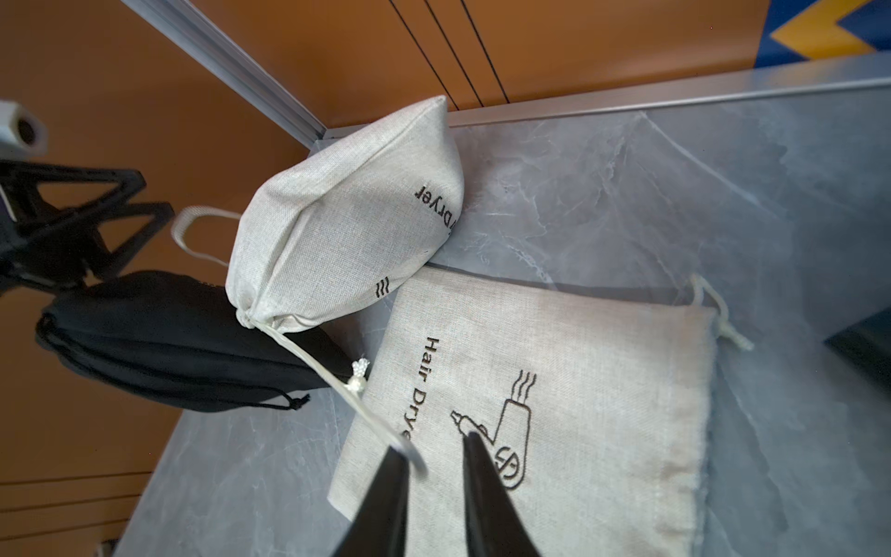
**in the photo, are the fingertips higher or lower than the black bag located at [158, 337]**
lower

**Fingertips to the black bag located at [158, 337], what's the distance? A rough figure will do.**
around 23 cm

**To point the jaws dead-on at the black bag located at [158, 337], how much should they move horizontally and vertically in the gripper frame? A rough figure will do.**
left by 20 cm, down by 5 cm

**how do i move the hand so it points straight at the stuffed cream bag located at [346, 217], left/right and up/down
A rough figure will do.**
left by 6 cm, up by 2 cm

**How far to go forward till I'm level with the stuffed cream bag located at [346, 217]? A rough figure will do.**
around 14 cm

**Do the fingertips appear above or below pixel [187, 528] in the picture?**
above

